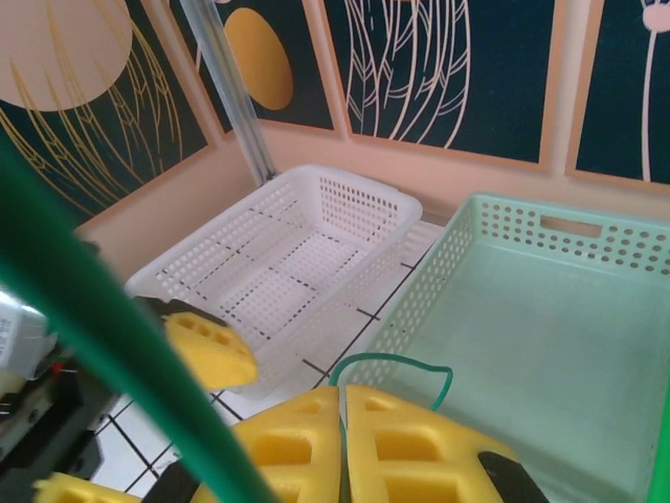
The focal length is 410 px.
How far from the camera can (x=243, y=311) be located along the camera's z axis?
0.60 meters

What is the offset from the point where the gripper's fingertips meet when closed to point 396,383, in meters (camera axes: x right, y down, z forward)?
(0.067, 0.109, 0.372)

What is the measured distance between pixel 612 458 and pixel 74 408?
41.9 cm

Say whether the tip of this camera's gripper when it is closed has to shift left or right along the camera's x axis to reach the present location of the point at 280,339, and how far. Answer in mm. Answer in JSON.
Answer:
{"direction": "left", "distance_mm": 58}

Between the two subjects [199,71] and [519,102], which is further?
[199,71]

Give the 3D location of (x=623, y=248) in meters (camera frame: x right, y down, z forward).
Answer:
(0.335, -0.008, 0.475)

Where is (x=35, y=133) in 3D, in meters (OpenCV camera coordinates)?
(-0.449, -0.183, 0.613)

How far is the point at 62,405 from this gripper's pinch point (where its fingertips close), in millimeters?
177

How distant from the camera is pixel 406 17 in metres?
0.51

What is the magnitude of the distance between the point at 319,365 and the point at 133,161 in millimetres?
506

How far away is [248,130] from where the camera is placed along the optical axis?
0.87 meters

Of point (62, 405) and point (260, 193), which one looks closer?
point (62, 405)

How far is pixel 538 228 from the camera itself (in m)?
0.52

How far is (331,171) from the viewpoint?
0.64m

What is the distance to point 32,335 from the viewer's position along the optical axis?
0.16 metres

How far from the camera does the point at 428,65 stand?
0.53m

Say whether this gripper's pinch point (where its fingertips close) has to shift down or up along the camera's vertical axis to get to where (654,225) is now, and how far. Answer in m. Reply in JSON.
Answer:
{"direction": "up", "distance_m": 0.067}

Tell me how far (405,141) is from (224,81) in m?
0.40

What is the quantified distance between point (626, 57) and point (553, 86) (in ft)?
0.23

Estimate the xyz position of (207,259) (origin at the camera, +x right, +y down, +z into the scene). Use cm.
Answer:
(-19.3, 0.5, 62.7)

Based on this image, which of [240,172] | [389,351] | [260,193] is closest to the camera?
[389,351]

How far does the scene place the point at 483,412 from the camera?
1.372ft

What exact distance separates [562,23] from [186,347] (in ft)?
1.50

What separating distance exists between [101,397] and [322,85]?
23.13 inches

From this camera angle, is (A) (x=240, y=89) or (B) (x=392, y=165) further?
(A) (x=240, y=89)

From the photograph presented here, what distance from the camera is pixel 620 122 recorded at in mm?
432

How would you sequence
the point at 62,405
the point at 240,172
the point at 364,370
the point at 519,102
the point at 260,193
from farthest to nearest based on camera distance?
the point at 240,172, the point at 260,193, the point at 519,102, the point at 364,370, the point at 62,405
